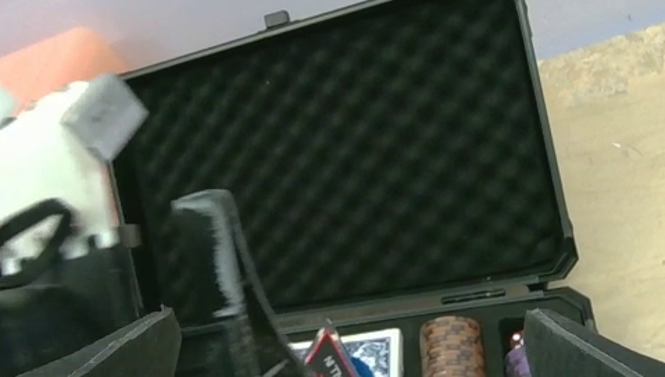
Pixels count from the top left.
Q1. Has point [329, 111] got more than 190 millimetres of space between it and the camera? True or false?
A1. True

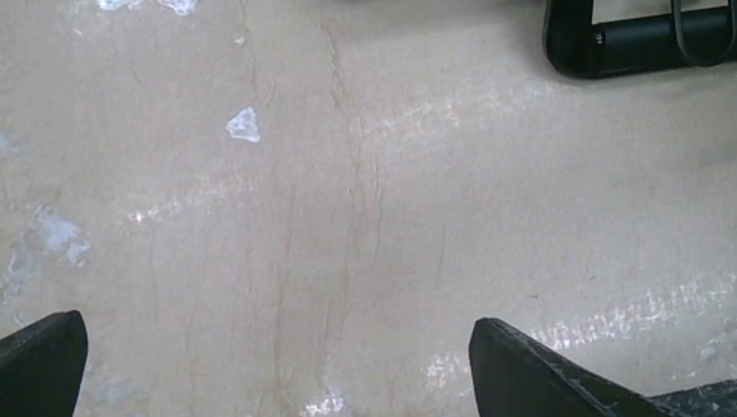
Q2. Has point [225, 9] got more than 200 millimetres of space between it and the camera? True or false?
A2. True

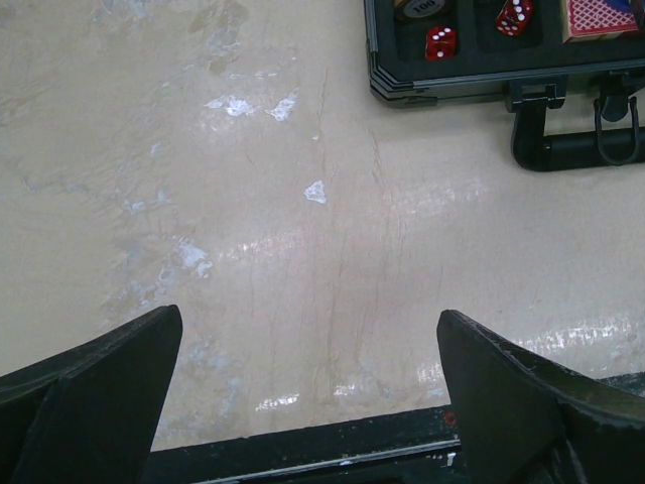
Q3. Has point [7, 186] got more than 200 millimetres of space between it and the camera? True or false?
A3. True

